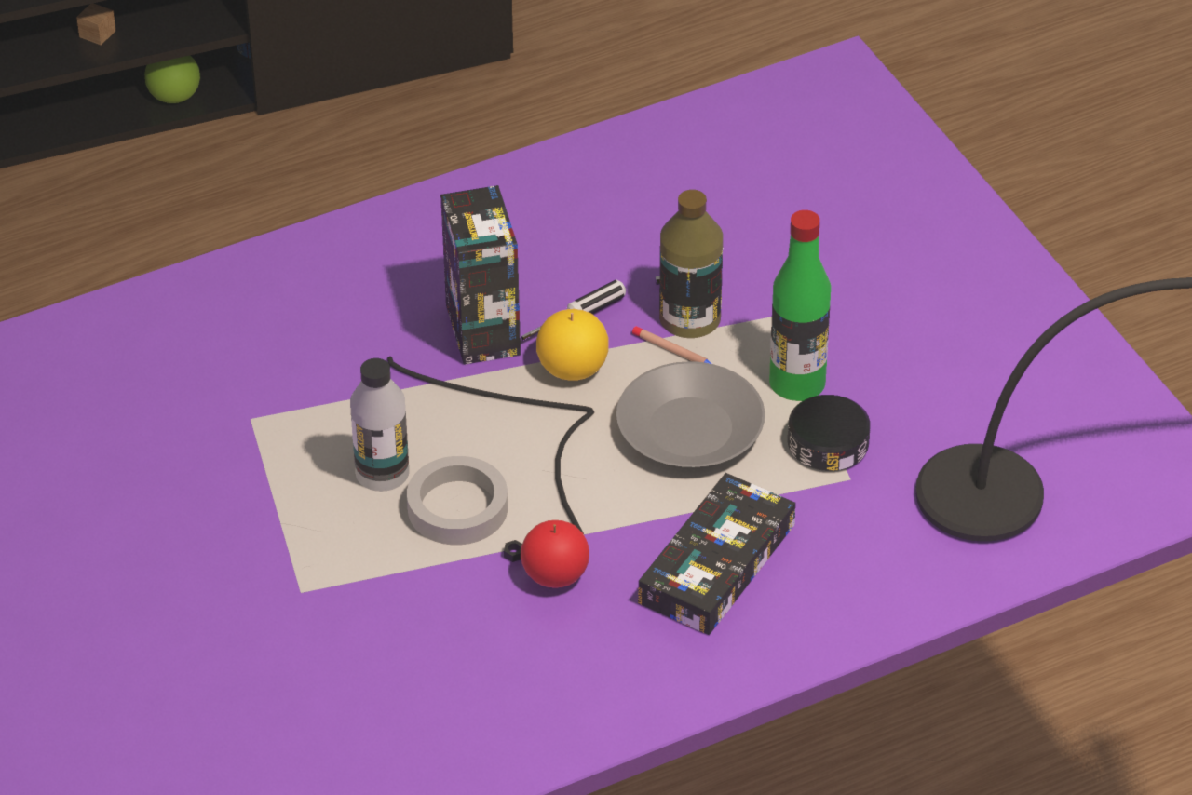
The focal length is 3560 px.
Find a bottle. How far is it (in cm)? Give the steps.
Location: (379, 428)
Endpoints: (352, 426), (406, 423)
Size in the image = sqrt((406 - 352)**2 + (426 - 423)**2) = 54 px
True size ~ 5.5 cm
Depth = focal length * true size / size in the image = 3560 * 5.5 / 54 = 362.6 cm
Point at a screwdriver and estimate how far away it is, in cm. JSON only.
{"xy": [593, 301], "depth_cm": 383.2}
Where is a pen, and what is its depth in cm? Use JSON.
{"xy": [669, 345], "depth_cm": 379.9}
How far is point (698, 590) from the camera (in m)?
3.515
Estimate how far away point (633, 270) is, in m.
3.895
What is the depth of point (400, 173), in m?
5.353
